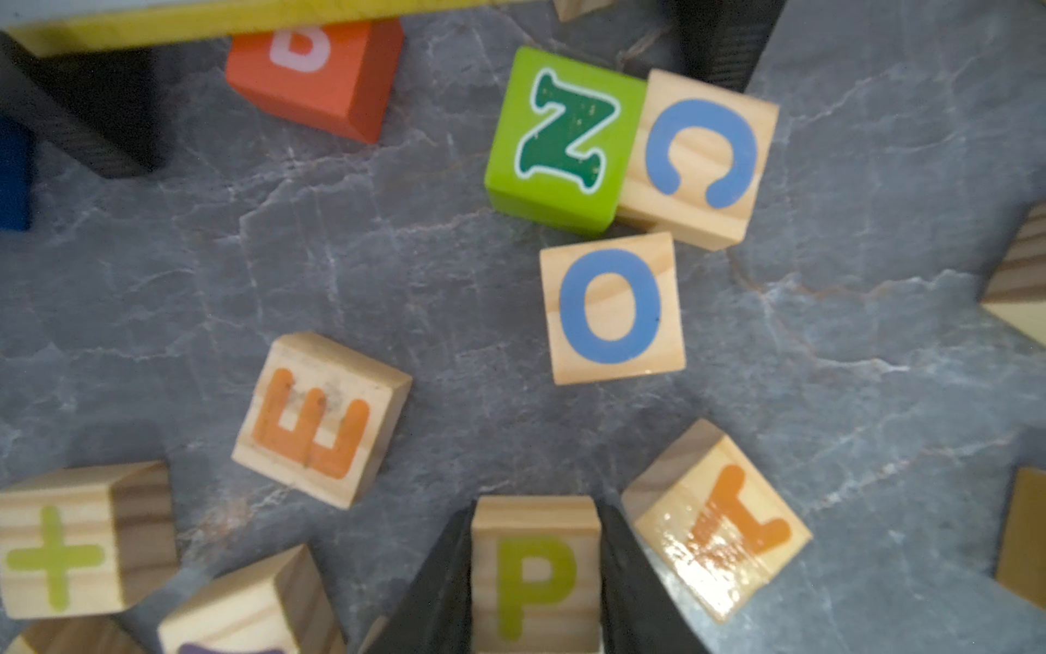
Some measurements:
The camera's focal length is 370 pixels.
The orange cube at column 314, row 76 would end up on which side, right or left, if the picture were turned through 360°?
left
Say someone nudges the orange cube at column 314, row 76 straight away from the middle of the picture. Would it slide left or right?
left
